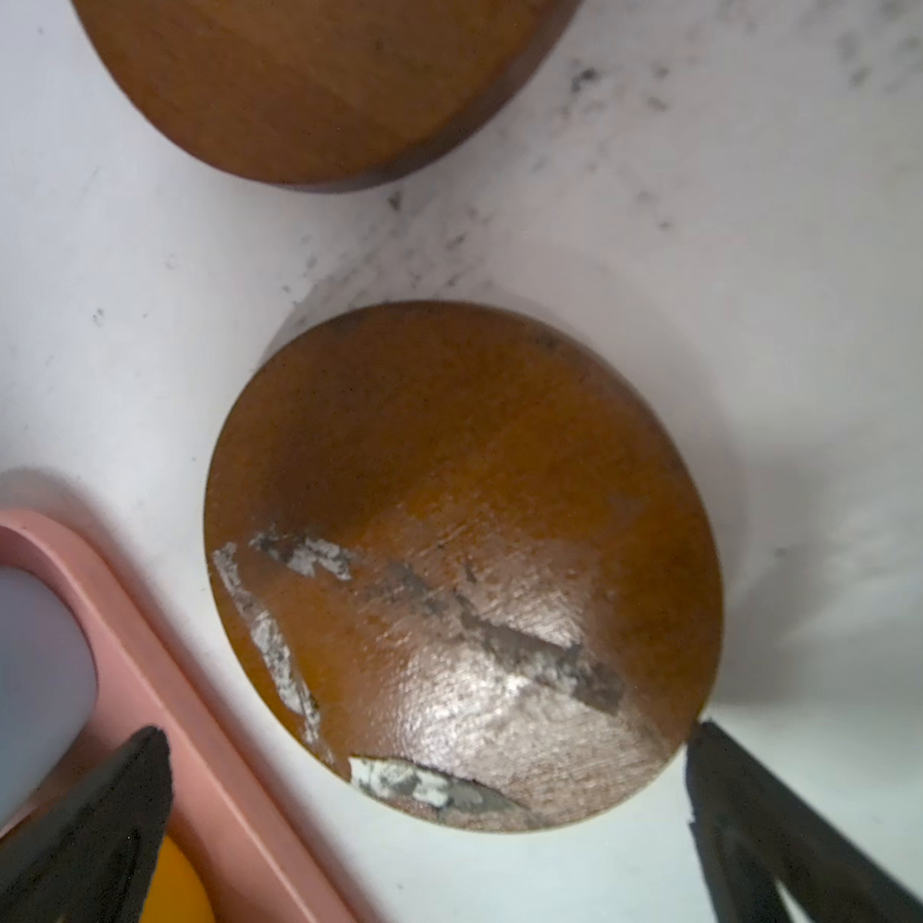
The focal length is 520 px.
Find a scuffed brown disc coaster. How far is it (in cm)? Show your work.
Location: (457, 533)
Edge pixels: (356, 312), (571, 821)
Apparent size = √((571 − 356)² + (821 − 312)²) = 553 px
Physical size ≈ 9.9 cm
Distance from the camera = focal length × physical size / apparent size = 520 × 9.9 / 553 = 9.3 cm
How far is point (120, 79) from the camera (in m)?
0.101
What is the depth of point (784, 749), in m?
0.100
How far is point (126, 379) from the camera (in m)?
0.133
